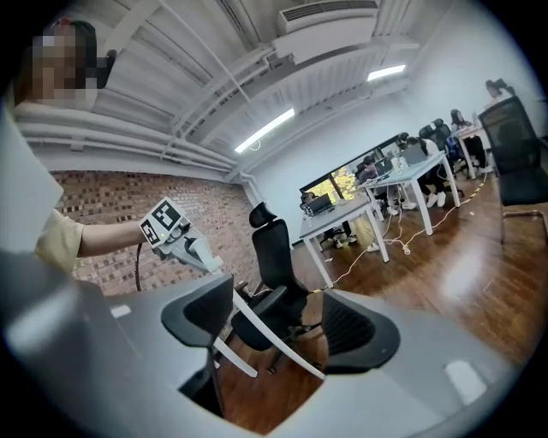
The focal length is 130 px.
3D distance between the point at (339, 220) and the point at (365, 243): 1.01 m
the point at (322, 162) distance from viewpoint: 3.12 m
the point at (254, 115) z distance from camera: 2.13 m
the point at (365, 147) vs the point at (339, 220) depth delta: 1.59 m
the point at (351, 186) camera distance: 3.20 m
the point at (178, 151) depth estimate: 1.45 m
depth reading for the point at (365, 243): 1.73 m
